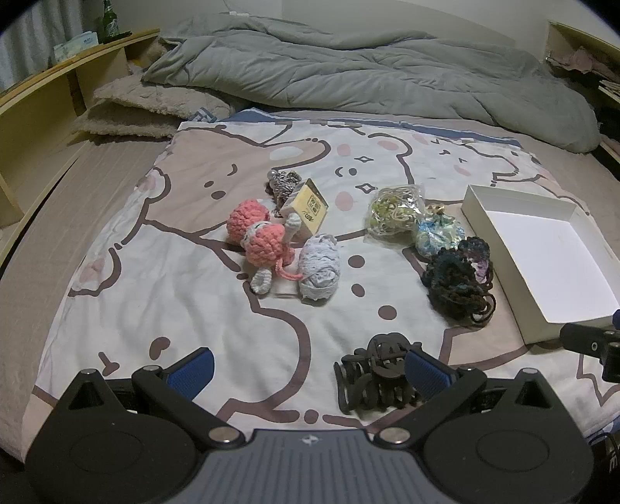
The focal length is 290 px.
Prompt: quick q: the pale yarn ball at [318, 271] under 14 centimetres from the cam? (Y/N)
Response: N

Prompt: How far back from the lens is the blue floral pouch at [439, 234]? Answer in a sentence.
Response: From the viewpoint of this photo, the blue floral pouch at [439, 234] is 35.1 centimetres away.

Prompt: Looking at this photo, what's the depth of the bear-print bedsheet at [194, 295]? Answer in a sentence.
Response: The bear-print bedsheet at [194, 295] is at a depth of 32.2 centimetres.

Prompt: How far is the yellow box at [306, 207] beyond point [338, 426] as seen from the camera? Answer in a sentence.
Response: Seen from the camera, the yellow box at [306, 207] lies further off than point [338, 426] by about 13.7 centimetres.

Prompt: In three-dimensional space, how far apart are point [392, 373] and the bear-print bedsheet at [194, 295]? Answer in a sentence.
Response: distance from point [392, 373] to the bear-print bedsheet at [194, 295] is roughly 23.5 centimetres

Prompt: I need to know which of point [196, 313] and point [392, 373] is farther from the camera. Answer in a sentence.
Response: Of point [196, 313] and point [392, 373], the more remote from the camera is point [196, 313].

Prompt: Please report how much more distance separates the camera from the pink crochet toy at [262, 237] than from point [526, 444]. Answer in a sentence.
Response: Along the optical axis, the pink crochet toy at [262, 237] is offset behind point [526, 444] by 26.5 centimetres.

